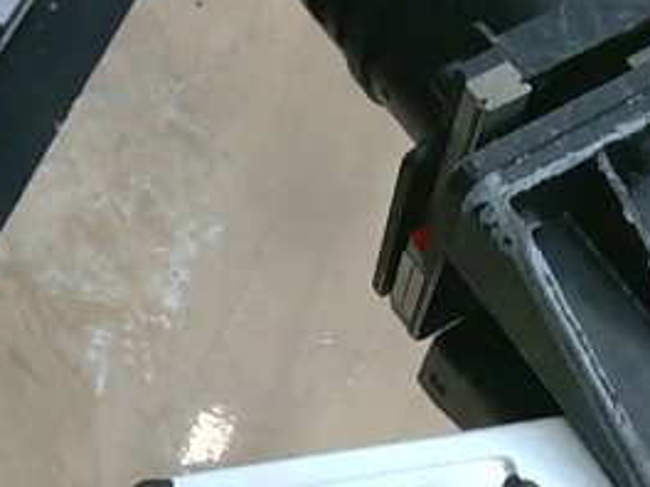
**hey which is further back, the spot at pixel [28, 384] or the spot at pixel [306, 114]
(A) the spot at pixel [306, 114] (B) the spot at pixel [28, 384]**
(A) the spot at pixel [306, 114]

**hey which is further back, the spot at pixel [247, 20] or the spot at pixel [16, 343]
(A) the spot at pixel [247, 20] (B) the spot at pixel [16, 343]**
(A) the spot at pixel [247, 20]

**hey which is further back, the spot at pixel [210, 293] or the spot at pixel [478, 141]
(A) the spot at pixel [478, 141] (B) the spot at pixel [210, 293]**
(B) the spot at pixel [210, 293]

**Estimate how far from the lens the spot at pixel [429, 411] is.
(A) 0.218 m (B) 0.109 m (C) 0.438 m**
(C) 0.438 m

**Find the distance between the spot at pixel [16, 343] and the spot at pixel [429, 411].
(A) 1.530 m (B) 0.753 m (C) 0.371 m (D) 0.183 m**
(D) 0.183 m

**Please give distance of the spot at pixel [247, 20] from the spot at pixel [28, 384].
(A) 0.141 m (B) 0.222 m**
(B) 0.222 m

